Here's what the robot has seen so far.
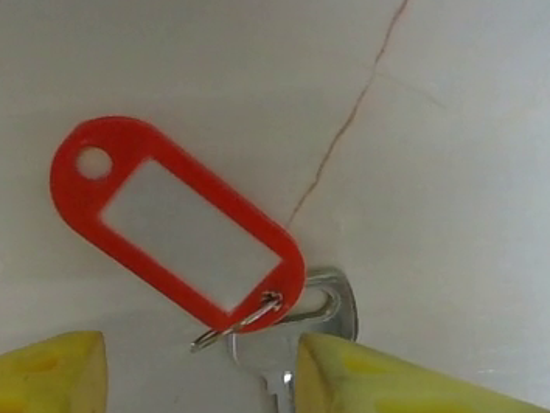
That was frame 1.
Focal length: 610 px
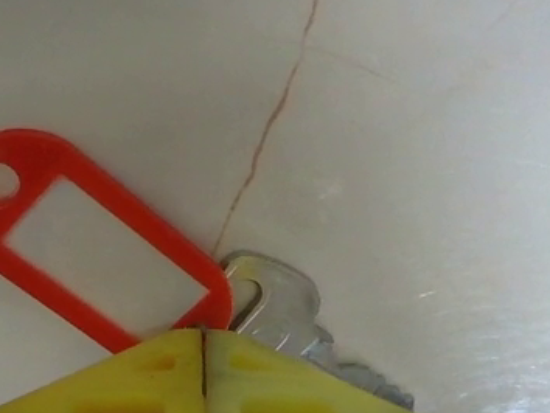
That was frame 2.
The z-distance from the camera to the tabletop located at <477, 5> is 90 mm.
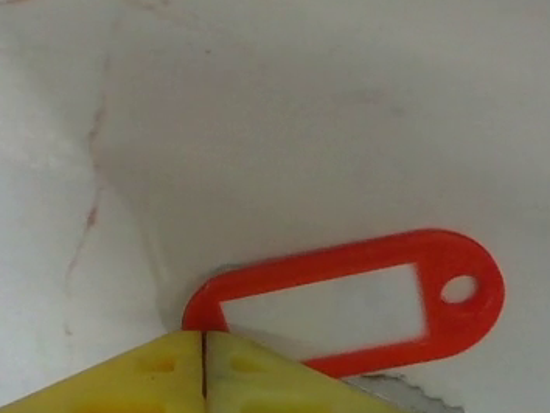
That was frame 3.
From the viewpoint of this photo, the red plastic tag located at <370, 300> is 100 mm away.
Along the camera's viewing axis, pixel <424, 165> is 89 mm out.
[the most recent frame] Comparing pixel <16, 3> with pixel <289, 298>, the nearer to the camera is pixel <16, 3>.
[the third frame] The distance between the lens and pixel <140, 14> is 77 mm.
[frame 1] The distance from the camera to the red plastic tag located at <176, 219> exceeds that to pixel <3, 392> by 34 mm.
